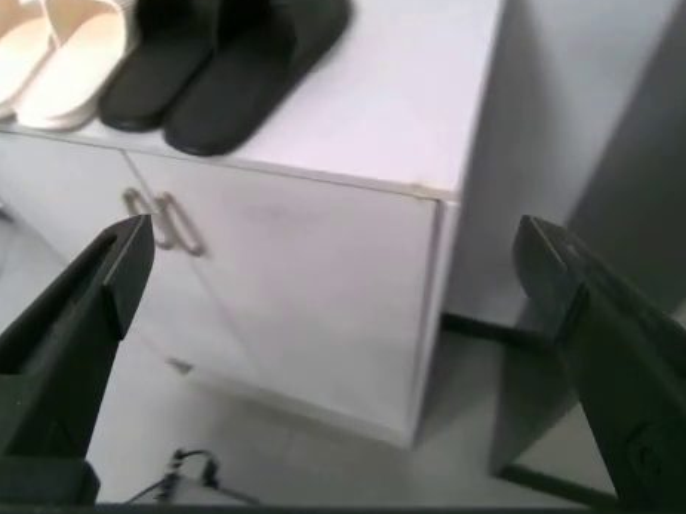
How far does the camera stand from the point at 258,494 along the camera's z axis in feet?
2.62

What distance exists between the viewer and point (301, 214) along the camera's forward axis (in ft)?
1.29

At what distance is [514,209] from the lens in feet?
2.22

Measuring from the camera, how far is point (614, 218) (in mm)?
504

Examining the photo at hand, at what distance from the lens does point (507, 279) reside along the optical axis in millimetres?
821

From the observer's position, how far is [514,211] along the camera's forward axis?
26.71 inches

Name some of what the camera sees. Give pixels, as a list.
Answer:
- cabinet (337, 286)
